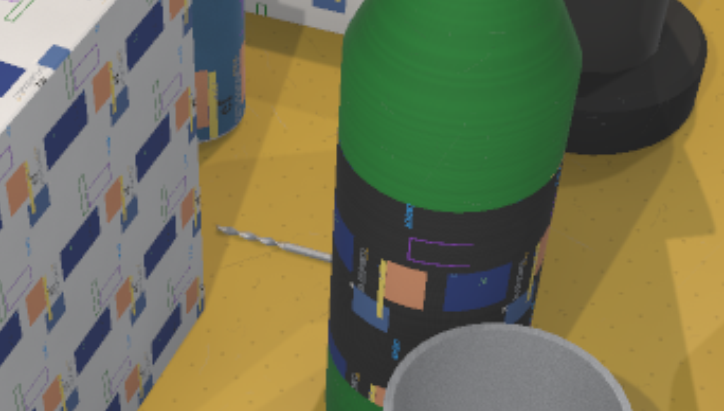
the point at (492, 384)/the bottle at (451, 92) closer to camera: the bottle at (451, 92)
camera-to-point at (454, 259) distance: 513 millimeters
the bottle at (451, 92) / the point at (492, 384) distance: 135 millimeters
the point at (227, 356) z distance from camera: 641 millimeters
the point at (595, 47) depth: 716 millimeters
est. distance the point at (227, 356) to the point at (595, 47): 225 millimeters
